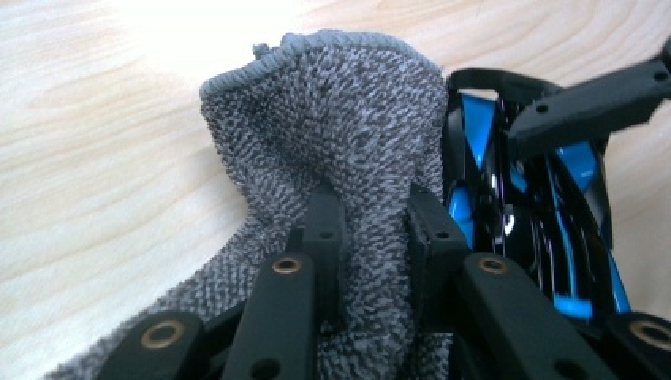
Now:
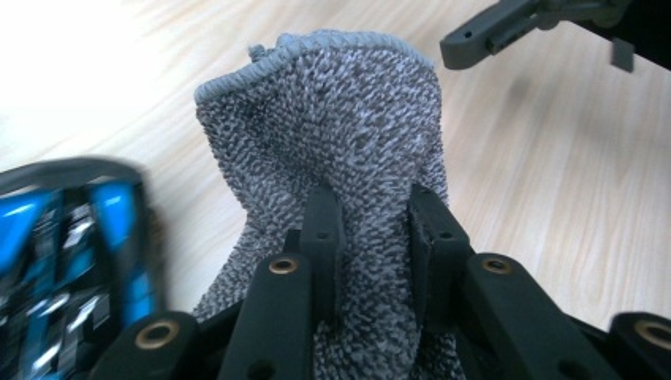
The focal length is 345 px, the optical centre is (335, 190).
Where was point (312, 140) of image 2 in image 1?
moved
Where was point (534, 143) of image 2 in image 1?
out of view
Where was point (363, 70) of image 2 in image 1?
moved
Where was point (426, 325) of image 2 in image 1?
on the gripper
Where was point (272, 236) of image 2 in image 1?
moved
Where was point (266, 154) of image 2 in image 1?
moved
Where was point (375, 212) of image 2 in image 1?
moved
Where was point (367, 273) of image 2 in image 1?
moved
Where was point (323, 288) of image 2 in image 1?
on the gripper
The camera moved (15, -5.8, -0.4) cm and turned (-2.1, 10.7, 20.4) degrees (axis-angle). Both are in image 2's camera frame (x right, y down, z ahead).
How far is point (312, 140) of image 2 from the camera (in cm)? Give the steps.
In image 1: it moved, so can't triangulate
Estimated depth ≈ 8.8 cm
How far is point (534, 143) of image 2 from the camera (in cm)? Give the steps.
In image 1: out of view, so can't triangulate
Estimated depth ≈ 25.4 cm
